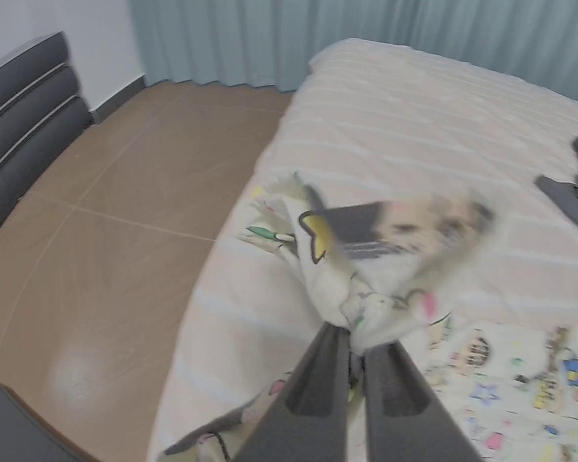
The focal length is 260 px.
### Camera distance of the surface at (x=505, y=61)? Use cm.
83.4

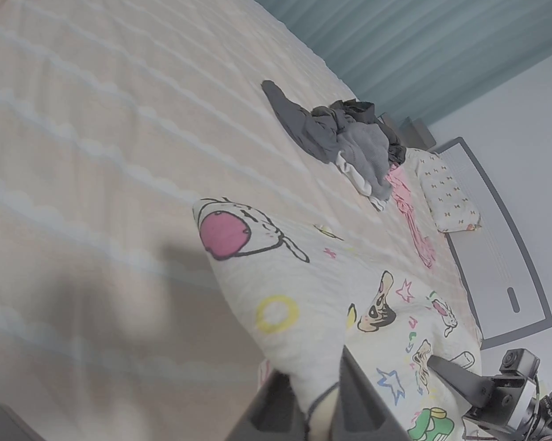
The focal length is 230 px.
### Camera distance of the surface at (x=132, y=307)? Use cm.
15.2

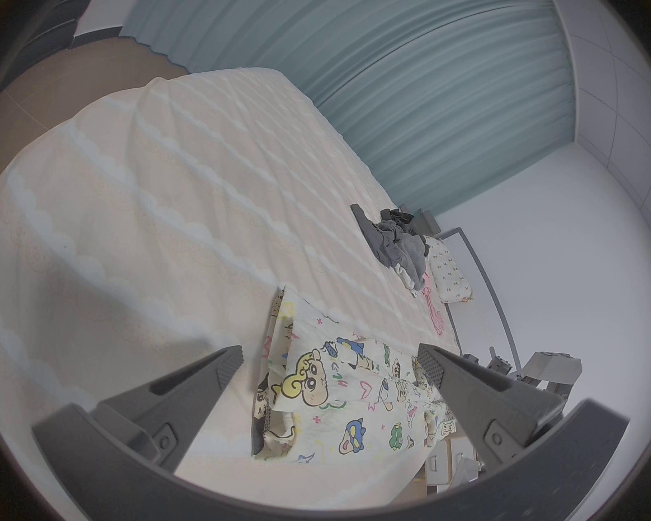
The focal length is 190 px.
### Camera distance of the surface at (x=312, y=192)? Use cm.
35.9

